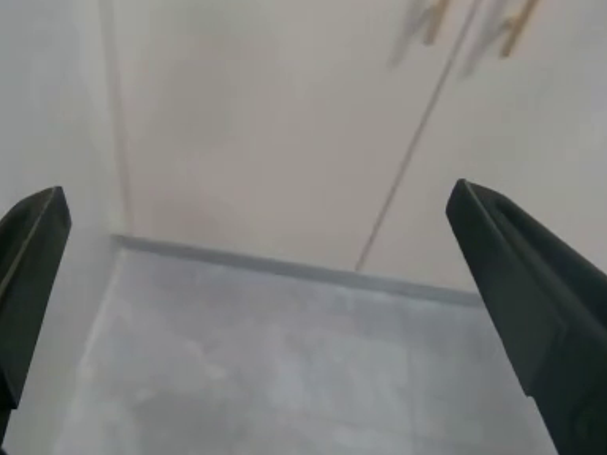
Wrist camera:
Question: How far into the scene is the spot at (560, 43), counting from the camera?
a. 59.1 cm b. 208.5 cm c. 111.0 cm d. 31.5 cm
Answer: a. 59.1 cm

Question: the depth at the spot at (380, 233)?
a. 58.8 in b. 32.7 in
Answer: b. 32.7 in

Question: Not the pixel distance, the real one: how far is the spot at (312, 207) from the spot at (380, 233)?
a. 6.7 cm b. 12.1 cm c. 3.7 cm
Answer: b. 12.1 cm

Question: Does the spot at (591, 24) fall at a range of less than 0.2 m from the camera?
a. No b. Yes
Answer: a. No

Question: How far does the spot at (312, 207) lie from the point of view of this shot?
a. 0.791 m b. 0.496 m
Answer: a. 0.791 m

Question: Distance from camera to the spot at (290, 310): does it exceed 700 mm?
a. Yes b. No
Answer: a. Yes

